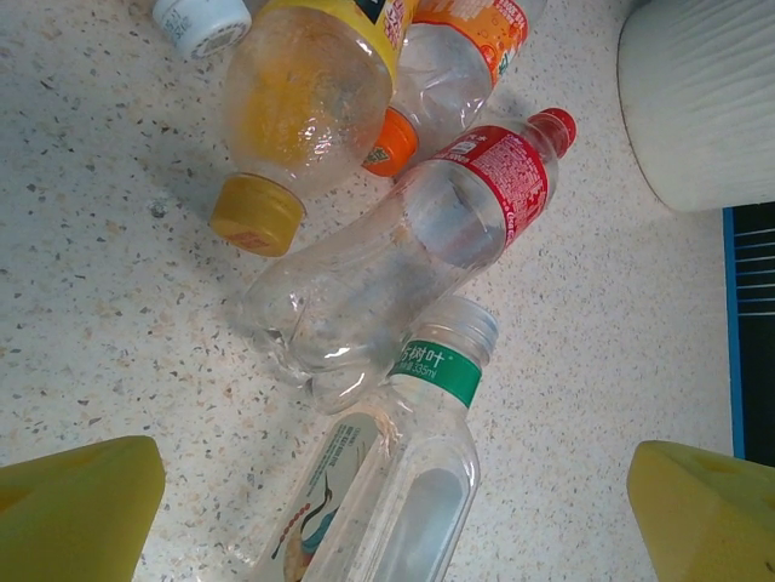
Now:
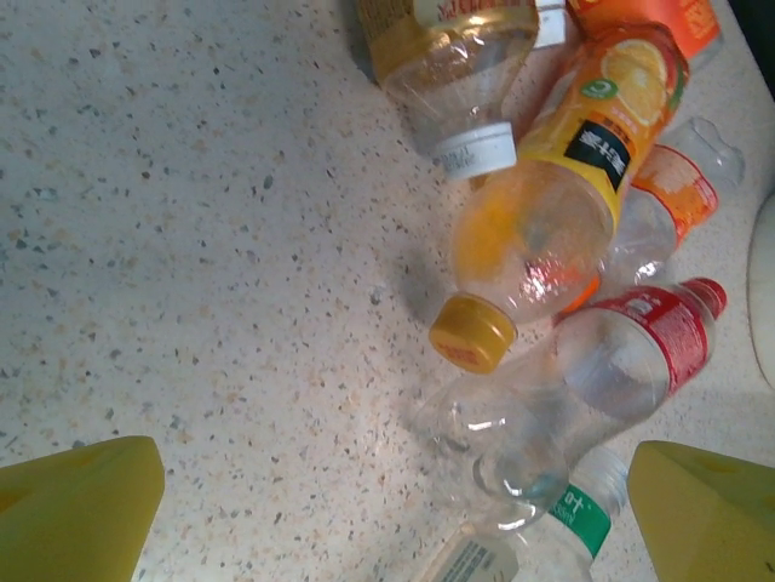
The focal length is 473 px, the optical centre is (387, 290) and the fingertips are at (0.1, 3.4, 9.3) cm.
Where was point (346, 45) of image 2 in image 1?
out of view
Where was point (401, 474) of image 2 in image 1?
[251, 382]
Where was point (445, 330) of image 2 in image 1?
[224, 218]
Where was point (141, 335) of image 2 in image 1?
out of view
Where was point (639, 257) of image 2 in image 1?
[455, 98]
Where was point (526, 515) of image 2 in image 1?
[359, 379]
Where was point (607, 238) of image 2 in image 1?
[385, 80]
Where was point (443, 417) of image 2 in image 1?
[257, 310]
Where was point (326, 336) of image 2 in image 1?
[105, 263]
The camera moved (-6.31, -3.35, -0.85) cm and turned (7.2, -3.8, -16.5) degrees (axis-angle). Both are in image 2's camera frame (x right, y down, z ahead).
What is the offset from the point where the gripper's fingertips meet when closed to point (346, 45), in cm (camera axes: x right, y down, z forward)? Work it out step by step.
Same point in image 1: out of view, so can't triangulate
Depth by eye ≈ 19.4 cm
Right of the camera = (x - centre x) · depth / focal length = (346 - 387) · 19.4 / 473 = -1.7 cm
Down from the camera = (y - centre y) · depth / focal length = (45 - 290) · 19.4 / 473 = -10.0 cm
From the fingertips = (right, down, depth) - fingertips = (-1.7, -10.0, 19.4) - (0.1, 3.4, 9.3) = (-1.8, -13.4, 10.1) cm
Between the fingers? no
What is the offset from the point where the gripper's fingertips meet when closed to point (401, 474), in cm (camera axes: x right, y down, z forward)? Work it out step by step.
Same point in image 1: (251, 382)
Lens distortion: small
Corrected for the turn = (251, 382) rotated by (-7.2, 3.8, 16.5) degrees = (252, 403)
Shift in x = 252 - 401 = -149 px
Pixels from centre = 252 - 387 = -135 px
Depth = (focal length · move right - pixels from centre · move ahead) / shift = (473 · (-6.31) - (-135) · (-0.85)) / (-149) = (-2984.63 - 114.75) / (-149) = -3099.38 / (-149) = 20.8 cm
Right of the camera = (x - centre x) · depth / focal length = (401 - 387) · 20.8 / 473 = 0.6 cm
Down from the camera = (y - centre y) · depth / focal length = (474 - 290) · 20.8 / 473 = 8.1 cm
From the fingertips = (right, down, depth) - fingertips = (0.6, 8.1, 20.8) - (0.1, 3.4, 9.3) = (0.5, 4.7, 11.5) cm
Between the fingers? no
